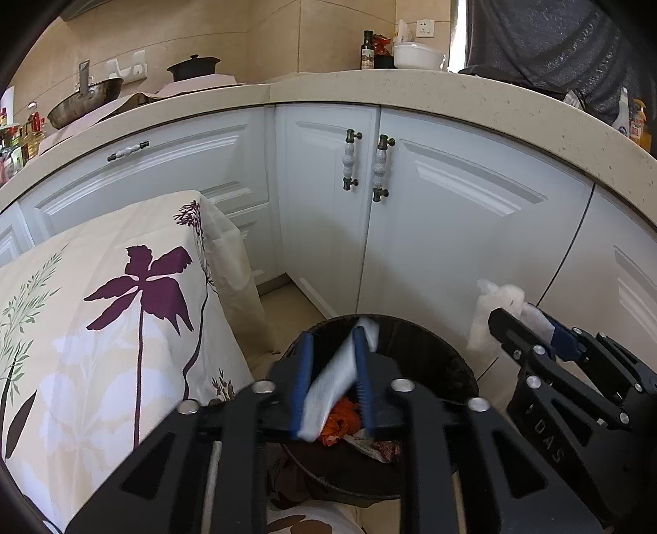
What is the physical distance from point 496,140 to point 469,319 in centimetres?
27.7

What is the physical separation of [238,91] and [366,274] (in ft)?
1.90

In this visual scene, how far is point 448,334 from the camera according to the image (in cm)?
41.5

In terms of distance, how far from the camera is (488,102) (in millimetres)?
190

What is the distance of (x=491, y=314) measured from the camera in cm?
13.4

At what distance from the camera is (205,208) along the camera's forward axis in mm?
348

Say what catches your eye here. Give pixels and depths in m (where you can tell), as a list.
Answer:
- long white packet (333, 382)
- black trash bin (444, 349): 0.340 m
- floral cloth (122, 308): 0.142 m
- curved stone counter (411, 90): 0.262 m

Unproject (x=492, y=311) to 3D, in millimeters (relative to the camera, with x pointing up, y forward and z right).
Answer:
(-22, 133, 100)

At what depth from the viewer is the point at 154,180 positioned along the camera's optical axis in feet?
1.65

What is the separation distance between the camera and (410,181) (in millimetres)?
370

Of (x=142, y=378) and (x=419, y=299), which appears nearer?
(x=142, y=378)

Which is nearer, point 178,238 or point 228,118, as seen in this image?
point 178,238

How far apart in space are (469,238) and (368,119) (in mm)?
262

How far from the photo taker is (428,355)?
36.0cm

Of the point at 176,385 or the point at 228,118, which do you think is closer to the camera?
the point at 176,385

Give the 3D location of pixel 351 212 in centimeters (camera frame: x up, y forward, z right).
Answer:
(13.3, 51.9, 4.1)

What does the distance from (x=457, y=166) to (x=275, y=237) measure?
69.1cm

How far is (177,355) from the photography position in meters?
0.14
